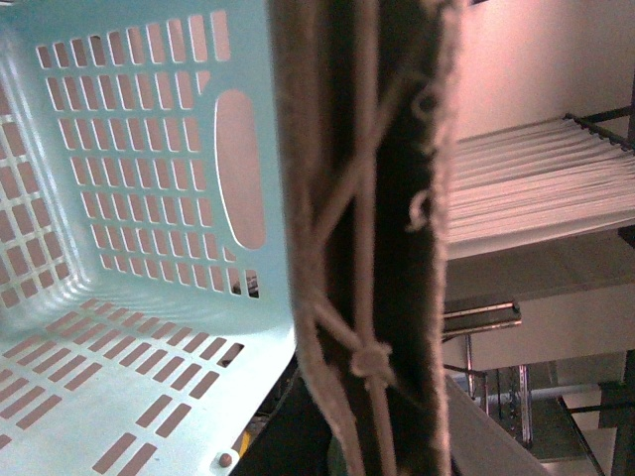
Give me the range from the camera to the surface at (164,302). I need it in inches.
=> 12.6
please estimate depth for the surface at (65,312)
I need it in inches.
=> 12.9
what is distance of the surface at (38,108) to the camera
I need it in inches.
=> 11.6
